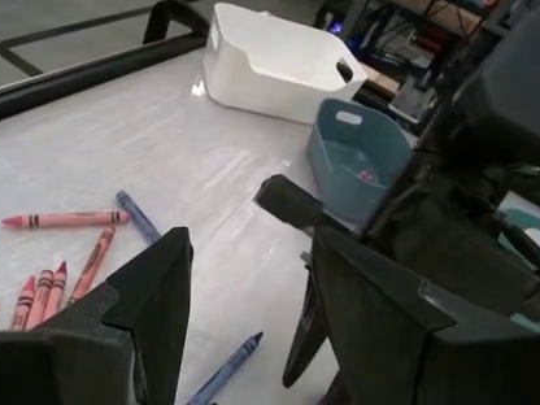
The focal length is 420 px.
**Question:** To centre the dark blue crayon @ (140, 221) in the frame, would a right or left pan of the camera help?
**Answer:** Left.

**Question:** If each half of the frame held a separate inventory, which half's inventory, right or left, would contain the dark blue crayon @ (140, 221)?
**Answer:** Left.

